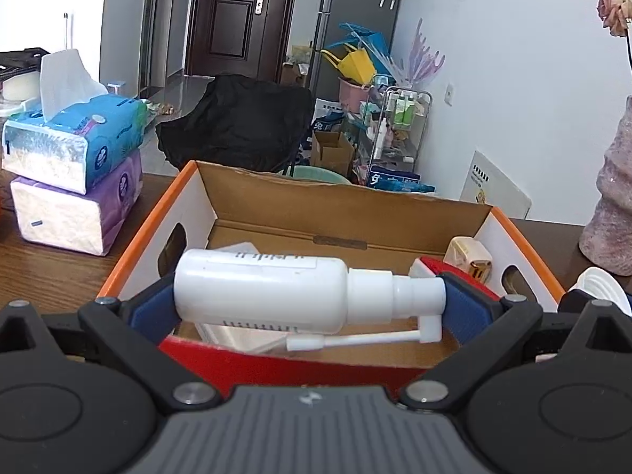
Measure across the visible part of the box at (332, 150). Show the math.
Physical size: about 22.6 cm
Edges: (312, 144), (352, 157)
Size in pixels = sqrt((352 - 312)^2 + (157 - 144)^2) = 42 px
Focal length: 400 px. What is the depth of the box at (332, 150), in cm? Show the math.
Distance = focal length * physical size / size in pixels = 400 * 22.6 / 42 = 215.2 cm
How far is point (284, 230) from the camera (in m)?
0.408
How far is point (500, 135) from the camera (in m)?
1.264
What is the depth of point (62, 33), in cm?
209.7
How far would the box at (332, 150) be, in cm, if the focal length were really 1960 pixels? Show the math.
Distance = focal length * physical size / size in pixels = 1960 * 22.6 / 42 = 1054.7 cm
